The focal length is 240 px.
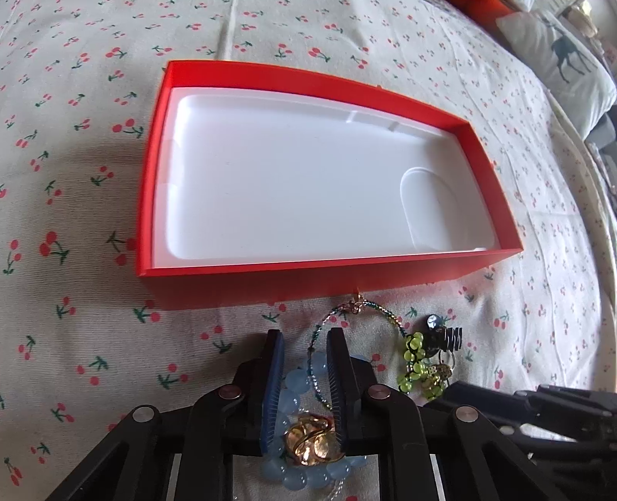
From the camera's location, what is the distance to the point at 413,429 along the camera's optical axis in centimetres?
6.1

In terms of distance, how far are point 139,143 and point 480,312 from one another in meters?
0.238

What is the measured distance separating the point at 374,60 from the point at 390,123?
12.9cm

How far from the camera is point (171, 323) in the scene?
10.8 cm

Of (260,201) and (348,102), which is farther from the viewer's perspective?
(348,102)

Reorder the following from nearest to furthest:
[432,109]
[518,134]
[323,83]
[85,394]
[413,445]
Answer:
[413,445], [85,394], [323,83], [432,109], [518,134]

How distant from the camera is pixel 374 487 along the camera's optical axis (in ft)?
0.363

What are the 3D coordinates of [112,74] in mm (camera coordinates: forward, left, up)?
(125, 134, 126)

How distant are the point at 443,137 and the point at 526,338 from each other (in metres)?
0.178

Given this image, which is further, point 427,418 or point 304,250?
point 304,250

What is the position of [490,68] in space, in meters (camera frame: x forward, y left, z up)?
(0.311, -0.300, 0.315)

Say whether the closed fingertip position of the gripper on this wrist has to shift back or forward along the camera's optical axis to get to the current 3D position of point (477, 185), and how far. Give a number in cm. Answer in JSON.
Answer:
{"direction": "forward", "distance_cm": 1.9}

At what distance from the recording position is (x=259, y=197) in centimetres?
10.4

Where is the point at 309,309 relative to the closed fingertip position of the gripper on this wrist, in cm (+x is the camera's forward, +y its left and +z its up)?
(0.2, 0.0, 1.1)

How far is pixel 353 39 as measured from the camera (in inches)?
8.43

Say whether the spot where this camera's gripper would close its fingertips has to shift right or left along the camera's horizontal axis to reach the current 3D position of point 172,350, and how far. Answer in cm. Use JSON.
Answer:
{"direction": "left", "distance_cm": 5.7}

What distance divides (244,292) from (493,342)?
0.176 meters

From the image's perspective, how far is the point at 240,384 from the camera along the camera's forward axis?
0.083 metres

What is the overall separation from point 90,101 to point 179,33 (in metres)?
0.094

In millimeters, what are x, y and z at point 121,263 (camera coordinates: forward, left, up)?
(106, 83, -2)

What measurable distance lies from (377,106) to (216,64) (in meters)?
0.086

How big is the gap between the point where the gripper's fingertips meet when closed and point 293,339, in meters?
0.008

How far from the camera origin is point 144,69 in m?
0.134

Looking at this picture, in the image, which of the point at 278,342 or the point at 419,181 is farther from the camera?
the point at 419,181

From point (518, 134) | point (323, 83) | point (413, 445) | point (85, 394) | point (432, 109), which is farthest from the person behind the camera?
point (518, 134)

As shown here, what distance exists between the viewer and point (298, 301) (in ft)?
0.434

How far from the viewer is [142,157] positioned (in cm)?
12.2
